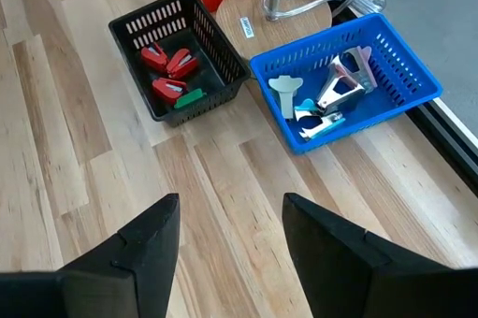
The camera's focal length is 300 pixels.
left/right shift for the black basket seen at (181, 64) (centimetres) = left: 4.2
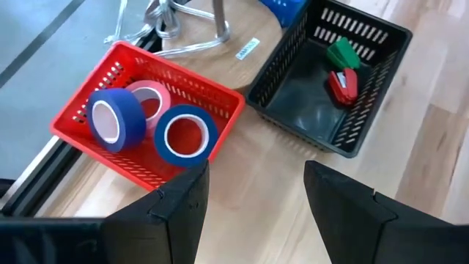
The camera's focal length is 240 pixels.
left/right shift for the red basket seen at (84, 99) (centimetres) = left: 16.3
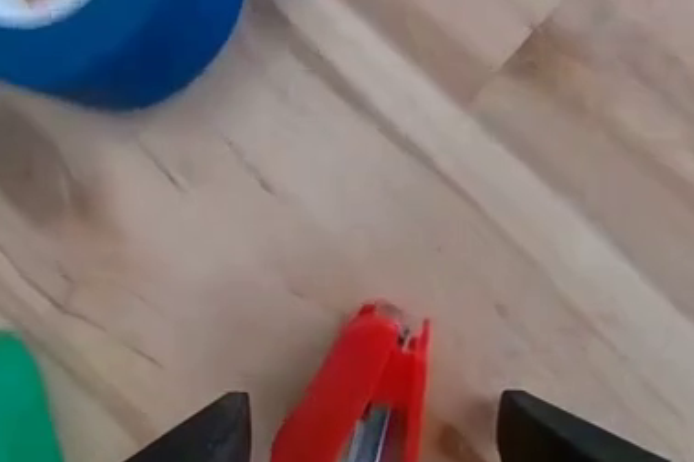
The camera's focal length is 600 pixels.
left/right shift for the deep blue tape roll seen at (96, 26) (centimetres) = left: 4.7
